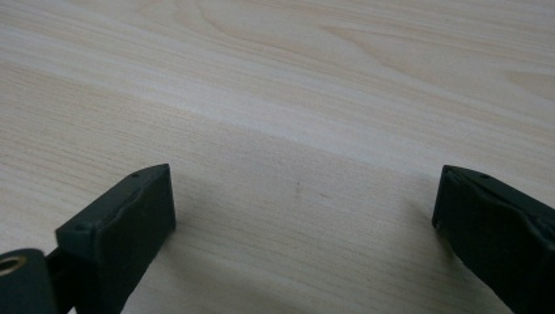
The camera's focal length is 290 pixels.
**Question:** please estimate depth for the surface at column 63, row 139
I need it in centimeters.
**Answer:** About 11.8 centimeters.

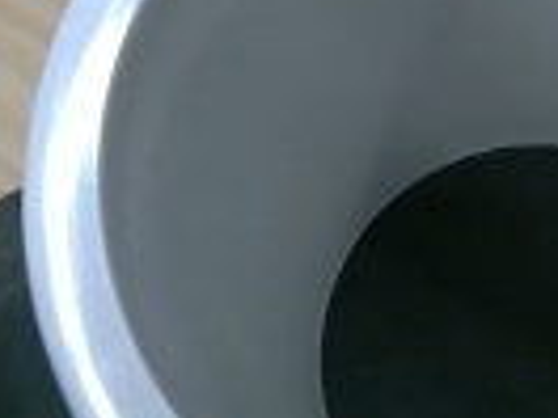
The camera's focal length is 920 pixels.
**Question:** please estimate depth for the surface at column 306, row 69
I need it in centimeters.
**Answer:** About 9.5 centimeters.

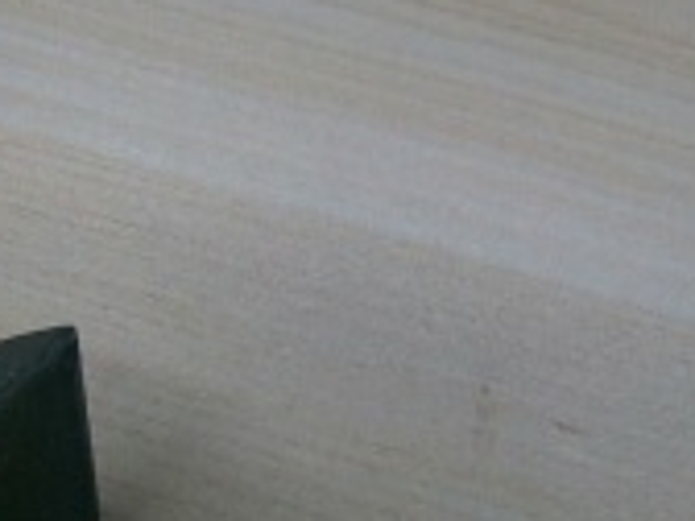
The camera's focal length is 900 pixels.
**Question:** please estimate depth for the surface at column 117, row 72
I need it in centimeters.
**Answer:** About 13.6 centimeters.

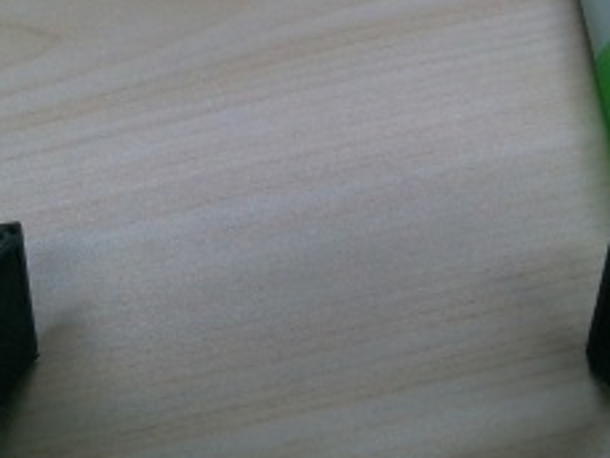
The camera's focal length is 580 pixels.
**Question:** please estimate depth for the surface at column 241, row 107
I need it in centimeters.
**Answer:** About 11.9 centimeters.

